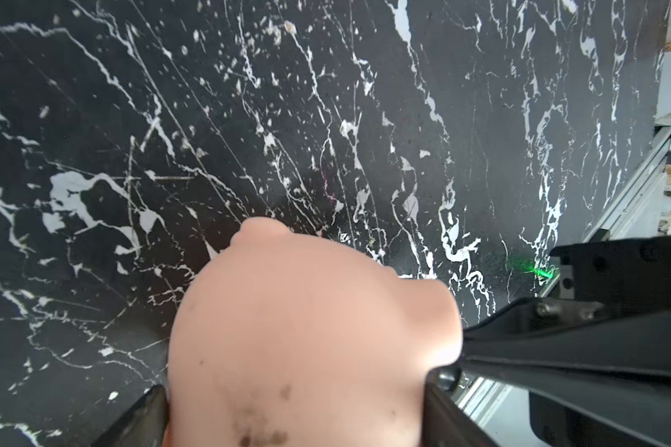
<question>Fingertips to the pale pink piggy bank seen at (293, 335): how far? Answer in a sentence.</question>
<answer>Distance from the claw tips to the pale pink piggy bank seen at (293, 335) is estimated at 3.2 centimeters.</answer>
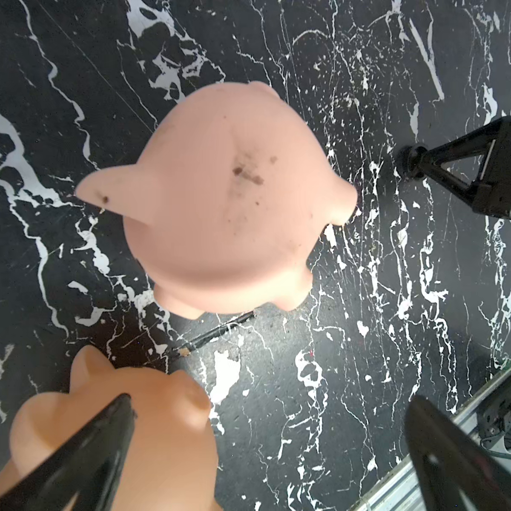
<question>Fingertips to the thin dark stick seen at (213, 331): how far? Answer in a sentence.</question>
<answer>Distance from the claw tips to the thin dark stick seen at (213, 331) is estimated at 13.6 centimeters.</answer>
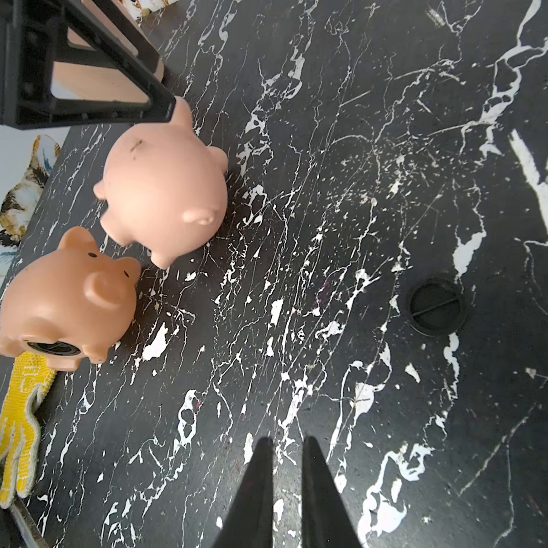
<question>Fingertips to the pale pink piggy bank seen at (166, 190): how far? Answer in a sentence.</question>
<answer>Distance from the claw tips to the pale pink piggy bank seen at (166, 190) is estimated at 21.7 centimeters.</answer>
